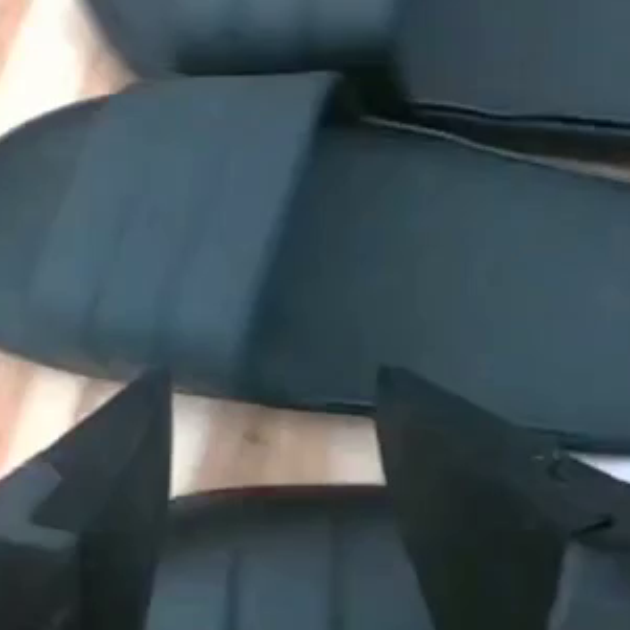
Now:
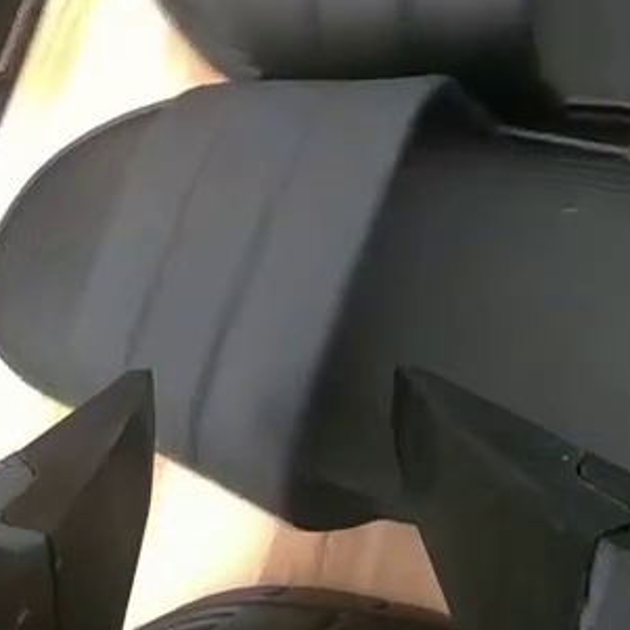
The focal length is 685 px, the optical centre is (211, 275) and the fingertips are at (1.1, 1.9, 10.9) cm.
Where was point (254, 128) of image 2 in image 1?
[186, 115]
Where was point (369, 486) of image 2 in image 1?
[285, 382]
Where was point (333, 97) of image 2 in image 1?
[253, 88]
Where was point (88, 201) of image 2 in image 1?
[30, 182]
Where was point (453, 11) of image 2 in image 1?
[339, 24]
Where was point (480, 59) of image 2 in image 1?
[359, 62]
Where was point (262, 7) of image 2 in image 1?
[188, 14]
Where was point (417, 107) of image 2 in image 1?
[321, 97]
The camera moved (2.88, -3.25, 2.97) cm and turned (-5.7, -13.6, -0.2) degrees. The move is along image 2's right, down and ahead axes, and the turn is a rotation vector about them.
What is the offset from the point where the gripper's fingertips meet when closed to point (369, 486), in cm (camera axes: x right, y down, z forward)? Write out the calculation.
In image 1: (285, 382)
Lens distortion: small
Without the rotation = (285, 382) rotated by (5.7, 13.6, 0.2) degrees = (455, 317)
Parallax in y = 317 − 486 = -169 px
Pixels from centre = 317 − 275 = 42 px
Depth = (focal length × move down − pixels from centre × move ahead) ÷ parallax = (685 × (-3.25) − 42 × 2.97) ÷ (-169) = (-2226.25 − 124.74) ÷ (-169) = -2350.99 ÷ (-169) = 13.9 cm
Right of the camera = (x − centre x) × depth ÷ focal length = (369 − 211) × 13.9 ÷ 685 = 3.2 cm
Down from the camera = (y − centre y) × depth ÷ focal length = (486 − 275) × 13.9 ÷ 685 = 4.3 cm
From the fingertips = (right, down, depth) − fingertips = (3.2, 4.3, 13.9) − (1.1, 1.9, 10.9) = (2.1, 2.4, 3.0) cm
Would the fingertips close on that exact spot? no
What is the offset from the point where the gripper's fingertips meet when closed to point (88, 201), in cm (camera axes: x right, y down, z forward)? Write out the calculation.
In image 1: (30, 182)
Lens distortion: small
Without the rotation = (30, 182) rotated by (5.7, 13.6, 0.2) degrees = (195, 115)
Parallax in x = 195 − 88 = 107 px
Pixels from centre = 195 − 211 = -16 px
Depth = (focal length × move right − pixels from centre × move ahead) ÷ parallax = (685 × 2.88 − (-16) × 2.97) ÷ 107 = (1972.8 − (-47.52)) ÷ 107 = 2020.32 ÷ 107 = 18.9 cm
Right of the camera = (x − centre x) × depth ÷ focal length = (88 − 211) × 18.9 ÷ 685 = -3.4 cm
Down from the camera = (y − centre y) × depth ÷ focal length = (201 − 275) × 18.9 ÷ 685 = -2.0 cm
From the fingertips = (right, down, depth) − fingertips = (-3.4, -2.0, 18.9) − (1.1, 1.9, 10.9) = (-4.5, -3.9, 8.0) cm
Would the fingertips close on that exact spot? no
